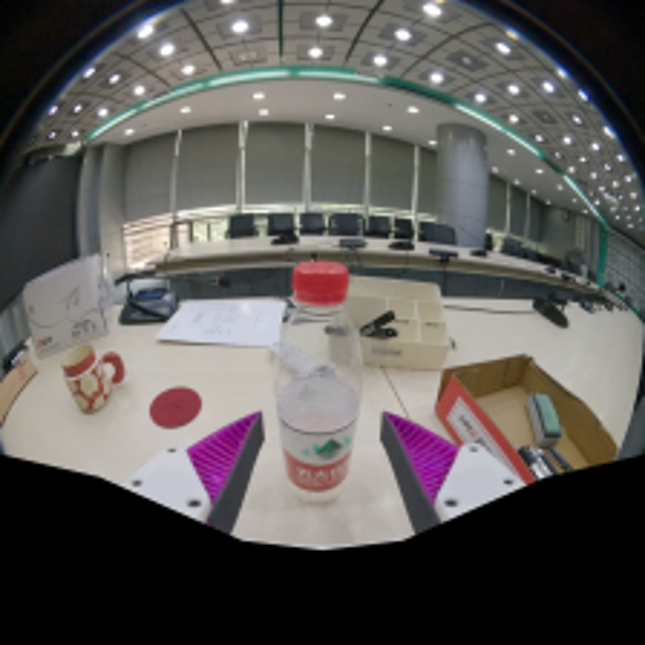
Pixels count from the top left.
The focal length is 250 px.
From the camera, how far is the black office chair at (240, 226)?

425.7 cm

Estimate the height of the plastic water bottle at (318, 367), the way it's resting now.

22.5 cm

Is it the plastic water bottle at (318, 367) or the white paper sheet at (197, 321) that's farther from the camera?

the white paper sheet

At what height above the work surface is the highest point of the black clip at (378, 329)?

10.3 cm

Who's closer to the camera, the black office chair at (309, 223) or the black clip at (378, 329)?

the black clip

